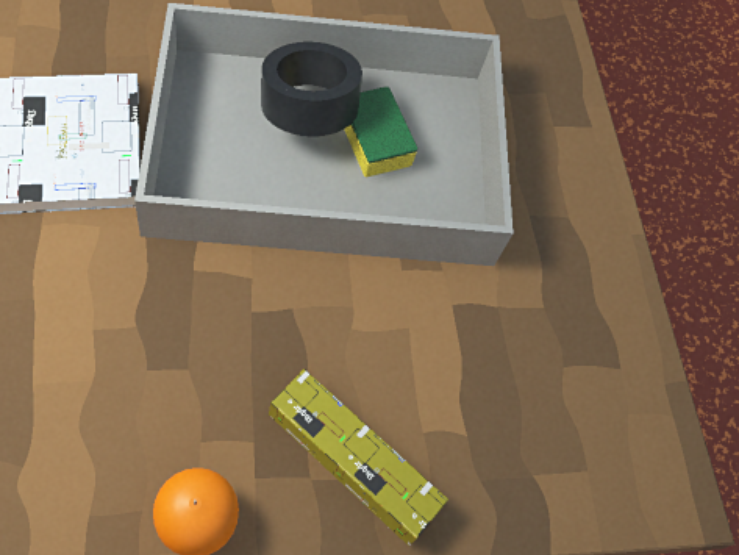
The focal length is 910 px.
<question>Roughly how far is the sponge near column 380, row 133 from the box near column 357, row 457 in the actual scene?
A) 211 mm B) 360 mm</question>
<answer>B</answer>
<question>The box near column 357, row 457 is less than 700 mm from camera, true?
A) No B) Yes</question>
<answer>A</answer>
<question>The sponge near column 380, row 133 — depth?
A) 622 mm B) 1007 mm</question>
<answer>B</answer>
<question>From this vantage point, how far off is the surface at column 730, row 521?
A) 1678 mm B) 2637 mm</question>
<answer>A</answer>
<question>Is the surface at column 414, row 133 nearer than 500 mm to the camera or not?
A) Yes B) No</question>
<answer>B</answer>
